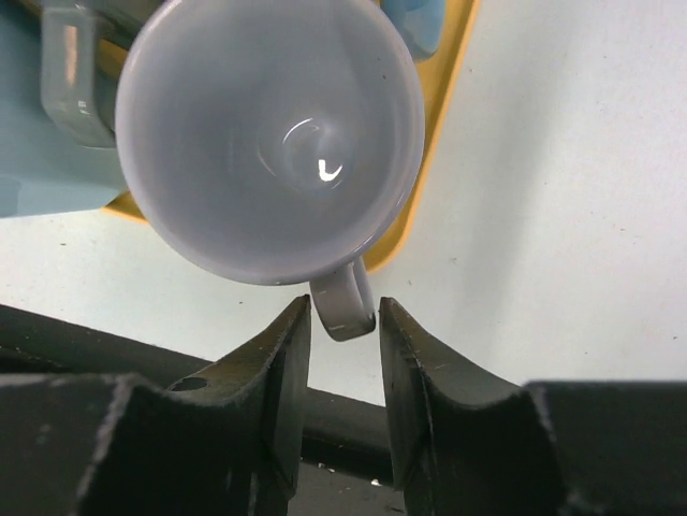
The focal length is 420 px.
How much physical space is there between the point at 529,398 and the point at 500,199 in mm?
183

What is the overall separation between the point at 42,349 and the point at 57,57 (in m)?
0.191

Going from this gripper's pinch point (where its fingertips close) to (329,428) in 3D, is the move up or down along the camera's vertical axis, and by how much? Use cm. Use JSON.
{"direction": "down", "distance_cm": 7.4}

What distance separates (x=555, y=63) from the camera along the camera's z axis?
19.3 centimetres

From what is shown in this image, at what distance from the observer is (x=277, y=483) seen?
8.3 cm

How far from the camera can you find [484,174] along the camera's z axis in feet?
0.664

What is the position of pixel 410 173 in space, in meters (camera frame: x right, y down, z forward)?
(0.018, -0.025, 0.119)

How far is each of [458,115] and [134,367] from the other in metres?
0.220

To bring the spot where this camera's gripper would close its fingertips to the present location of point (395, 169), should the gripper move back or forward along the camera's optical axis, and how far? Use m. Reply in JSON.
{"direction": "back", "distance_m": 0.031}

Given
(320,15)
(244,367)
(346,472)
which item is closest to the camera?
(244,367)

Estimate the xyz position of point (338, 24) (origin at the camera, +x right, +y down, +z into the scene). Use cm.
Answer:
(-0.3, -6.3, 11.0)

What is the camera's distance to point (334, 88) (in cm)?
12.8

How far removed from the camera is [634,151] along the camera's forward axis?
194mm

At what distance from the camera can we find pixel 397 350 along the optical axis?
0.097 m

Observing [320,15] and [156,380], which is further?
[156,380]

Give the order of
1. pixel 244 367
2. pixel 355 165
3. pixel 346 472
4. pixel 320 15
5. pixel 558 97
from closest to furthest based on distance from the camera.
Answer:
pixel 244 367, pixel 320 15, pixel 355 165, pixel 558 97, pixel 346 472

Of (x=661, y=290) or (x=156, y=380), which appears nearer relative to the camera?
(x=661, y=290)

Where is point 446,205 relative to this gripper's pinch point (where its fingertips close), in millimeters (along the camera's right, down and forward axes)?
(49, -44, 57)

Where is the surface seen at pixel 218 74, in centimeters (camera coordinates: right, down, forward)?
(-3.8, -5.4, 12.1)

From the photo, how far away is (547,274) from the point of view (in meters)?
0.205

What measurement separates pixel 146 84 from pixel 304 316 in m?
0.079

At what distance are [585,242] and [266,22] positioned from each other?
17.2 centimetres

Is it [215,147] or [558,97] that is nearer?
[215,147]

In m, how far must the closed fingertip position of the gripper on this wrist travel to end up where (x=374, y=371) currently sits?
0.084

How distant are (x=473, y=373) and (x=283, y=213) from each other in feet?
0.245

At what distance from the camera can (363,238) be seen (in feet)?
0.389

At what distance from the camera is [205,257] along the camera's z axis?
113 millimetres
